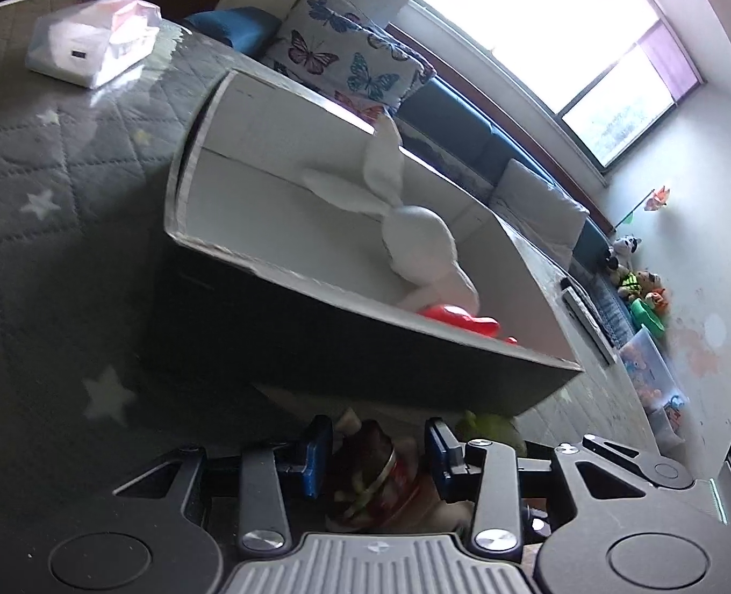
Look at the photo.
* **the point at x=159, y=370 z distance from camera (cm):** 15.4
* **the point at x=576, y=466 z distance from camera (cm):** 8.0
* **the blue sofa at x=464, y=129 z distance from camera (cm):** 180.1
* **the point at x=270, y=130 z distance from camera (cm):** 27.0
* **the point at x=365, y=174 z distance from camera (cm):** 29.5
